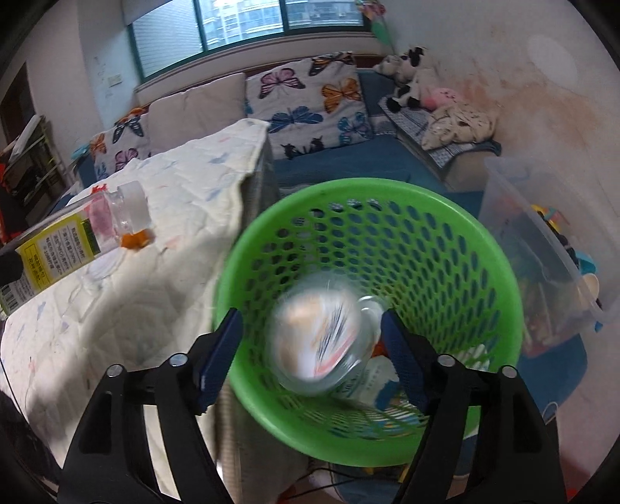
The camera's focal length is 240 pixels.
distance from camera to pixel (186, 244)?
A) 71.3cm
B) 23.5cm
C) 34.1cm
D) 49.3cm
B
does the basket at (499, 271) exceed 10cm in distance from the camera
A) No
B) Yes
B
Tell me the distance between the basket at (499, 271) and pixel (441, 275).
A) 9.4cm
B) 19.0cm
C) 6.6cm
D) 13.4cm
A
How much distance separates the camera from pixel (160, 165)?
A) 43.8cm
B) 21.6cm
A
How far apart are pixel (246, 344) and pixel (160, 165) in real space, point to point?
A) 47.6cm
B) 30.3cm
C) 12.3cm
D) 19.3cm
A
